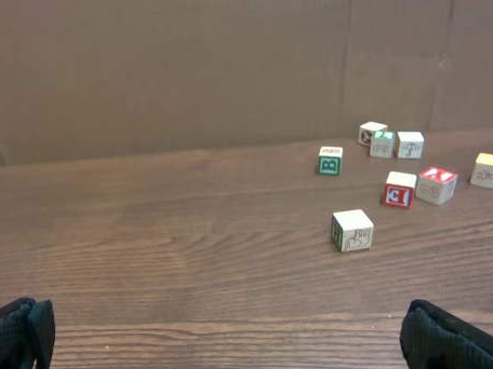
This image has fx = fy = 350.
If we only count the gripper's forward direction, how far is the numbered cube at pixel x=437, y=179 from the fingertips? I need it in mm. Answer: 292 millimeters
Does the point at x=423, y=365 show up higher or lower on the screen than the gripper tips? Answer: lower
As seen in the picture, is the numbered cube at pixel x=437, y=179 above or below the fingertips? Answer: above
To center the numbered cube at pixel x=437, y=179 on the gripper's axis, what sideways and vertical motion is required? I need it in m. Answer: 0.252 meters to the right, 0.085 meters down
